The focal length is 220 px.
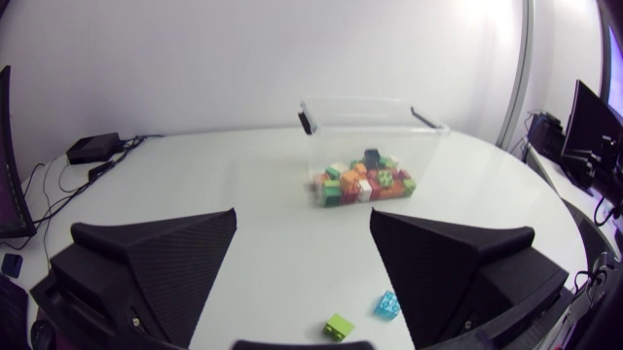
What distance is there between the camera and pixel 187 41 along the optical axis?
21.61 inches

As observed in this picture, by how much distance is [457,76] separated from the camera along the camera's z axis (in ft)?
2.56

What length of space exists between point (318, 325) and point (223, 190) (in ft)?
1.12

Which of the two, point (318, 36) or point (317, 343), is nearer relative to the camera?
point (317, 343)

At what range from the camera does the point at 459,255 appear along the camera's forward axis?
4.4 cm

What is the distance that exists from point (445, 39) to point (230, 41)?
2.739 ft

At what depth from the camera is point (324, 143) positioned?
35.0 cm

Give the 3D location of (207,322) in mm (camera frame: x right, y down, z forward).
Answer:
(-129, 224, 219)

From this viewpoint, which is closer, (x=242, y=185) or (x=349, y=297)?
(x=349, y=297)

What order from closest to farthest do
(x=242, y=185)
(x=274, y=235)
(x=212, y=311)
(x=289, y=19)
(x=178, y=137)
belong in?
(x=212, y=311) < (x=274, y=235) < (x=242, y=185) < (x=289, y=19) < (x=178, y=137)

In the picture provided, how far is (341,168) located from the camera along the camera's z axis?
0.39 metres

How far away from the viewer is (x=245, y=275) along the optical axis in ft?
0.97

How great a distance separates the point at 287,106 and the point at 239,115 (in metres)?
0.17

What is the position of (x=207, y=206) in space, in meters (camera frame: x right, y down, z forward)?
(-0.195, 0.099, 0.418)

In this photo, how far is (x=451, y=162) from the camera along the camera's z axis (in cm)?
60.9

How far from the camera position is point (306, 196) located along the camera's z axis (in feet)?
1.51

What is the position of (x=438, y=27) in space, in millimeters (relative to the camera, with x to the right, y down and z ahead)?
(549, -529, 649)

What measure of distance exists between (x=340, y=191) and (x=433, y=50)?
2.423 feet

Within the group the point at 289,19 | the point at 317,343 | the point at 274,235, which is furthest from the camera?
the point at 289,19

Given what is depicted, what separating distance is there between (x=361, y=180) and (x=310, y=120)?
0.503 feet

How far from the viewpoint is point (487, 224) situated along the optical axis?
0.37 metres

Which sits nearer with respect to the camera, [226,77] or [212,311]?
[212,311]

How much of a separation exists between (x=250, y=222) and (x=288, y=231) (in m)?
0.07
